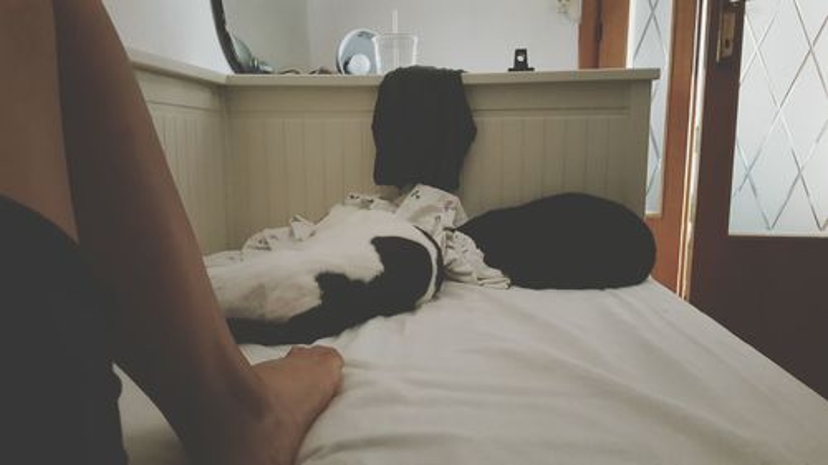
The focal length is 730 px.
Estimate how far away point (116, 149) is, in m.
0.78
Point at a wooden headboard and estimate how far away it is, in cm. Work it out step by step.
Location: (335, 146)
Opposite edges: (166, 146), (643, 136)
Span in pixels = sqrt((643 - 166)**2 + (146 - 136)**2) = 477 px
Real span ~ 117.8 cm
Distance from the camera = focal length * real span / span in pixels = 730 * 117.8 / 477 = 180.3 cm
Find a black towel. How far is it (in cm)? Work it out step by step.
Location: (421, 128)
Opposite edges: (418, 182), (426, 68)
Span in pixels = sqrt((426 - 418)**2 + (182 - 68)**2) = 114 px
Real span ~ 27.7 cm
Distance from the camera = focal length * real span / span in pixels = 730 * 27.7 / 114 = 177.4 cm
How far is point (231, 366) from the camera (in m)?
0.82
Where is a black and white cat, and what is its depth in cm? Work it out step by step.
Location: (330, 280)
Opposite edges: (224, 310), (439, 249)
Span in pixels = sqrt((439 - 224)**2 + (310 - 249)**2) = 223 px
Real span ~ 38.1 cm
Distance from the camera = focal length * real span / span in pixels = 730 * 38.1 / 223 = 124.7 cm
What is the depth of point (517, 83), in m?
1.76
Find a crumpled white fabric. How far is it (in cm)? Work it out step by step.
Location: (404, 207)
Opposite edges: (209, 257), (474, 244)
Span in pixels = sqrt((474 - 209)**2 + (257 - 244)**2) = 265 px
Real span ~ 60.1 cm
Distance from the camera = focal length * real span / span in pixels = 730 * 60.1 / 265 = 165.6 cm
